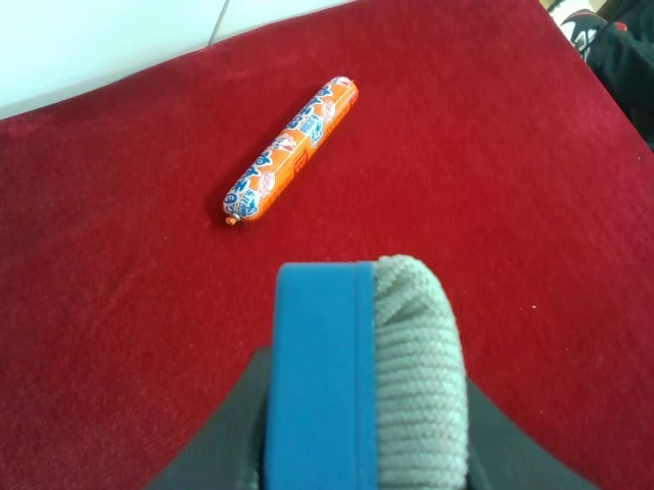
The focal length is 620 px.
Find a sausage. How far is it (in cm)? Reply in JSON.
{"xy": [260, 186], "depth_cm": 42.5}
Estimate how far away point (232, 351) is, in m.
0.40
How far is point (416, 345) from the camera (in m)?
0.09
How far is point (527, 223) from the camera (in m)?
0.57
